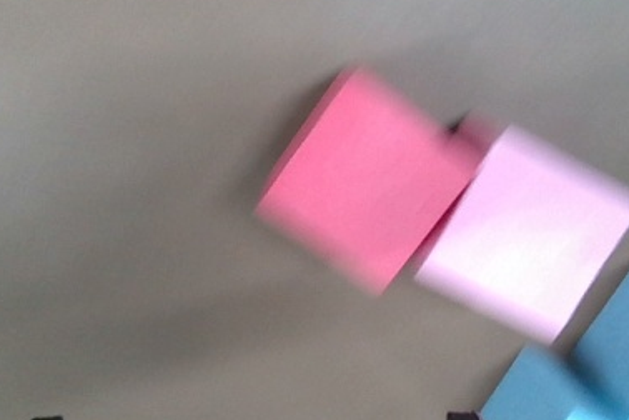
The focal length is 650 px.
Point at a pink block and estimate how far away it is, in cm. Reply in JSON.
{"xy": [538, 222], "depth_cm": 24.3}
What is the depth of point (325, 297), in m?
0.312
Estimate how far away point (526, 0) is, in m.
0.281
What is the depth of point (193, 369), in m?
0.321
